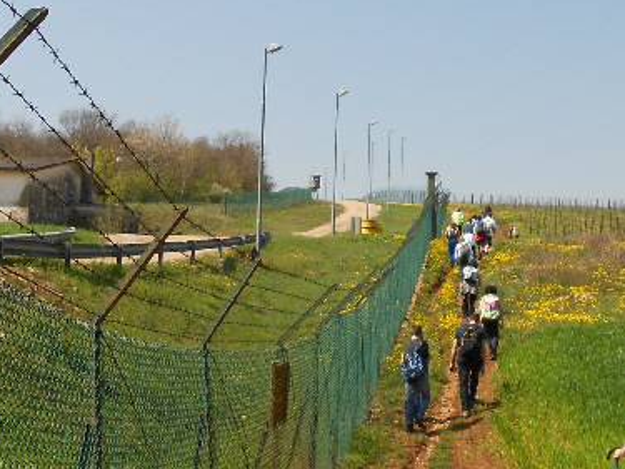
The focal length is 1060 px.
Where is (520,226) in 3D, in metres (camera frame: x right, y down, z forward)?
(12.50, -0.49, 62.37)

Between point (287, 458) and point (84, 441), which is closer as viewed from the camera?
point (84, 441)

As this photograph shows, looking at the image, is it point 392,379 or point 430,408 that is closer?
point 430,408

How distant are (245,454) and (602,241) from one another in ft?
136

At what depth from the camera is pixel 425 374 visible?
15.1m

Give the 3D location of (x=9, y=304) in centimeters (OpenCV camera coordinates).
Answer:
(-128, 30, 469)

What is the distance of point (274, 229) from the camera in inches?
2483

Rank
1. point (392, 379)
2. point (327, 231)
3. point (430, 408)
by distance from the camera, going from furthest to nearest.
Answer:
point (327, 231), point (392, 379), point (430, 408)

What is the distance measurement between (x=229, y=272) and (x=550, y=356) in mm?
12256

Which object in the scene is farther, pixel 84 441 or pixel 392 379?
pixel 392 379

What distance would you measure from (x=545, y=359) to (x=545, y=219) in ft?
163

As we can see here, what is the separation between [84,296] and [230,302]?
51.1 ft

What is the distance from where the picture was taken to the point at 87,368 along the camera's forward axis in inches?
219

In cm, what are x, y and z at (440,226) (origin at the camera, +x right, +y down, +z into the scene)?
(724, -45, 5897)

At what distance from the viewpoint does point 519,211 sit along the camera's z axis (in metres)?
76.6

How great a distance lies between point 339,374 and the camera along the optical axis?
13.0 metres

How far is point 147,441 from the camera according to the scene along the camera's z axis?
655 cm

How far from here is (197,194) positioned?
70.3m

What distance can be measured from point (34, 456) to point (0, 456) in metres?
0.20

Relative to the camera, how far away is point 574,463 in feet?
37.7

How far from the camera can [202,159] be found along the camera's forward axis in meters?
74.9

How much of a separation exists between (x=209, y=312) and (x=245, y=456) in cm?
1511

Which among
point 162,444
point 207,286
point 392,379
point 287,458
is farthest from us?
point 207,286
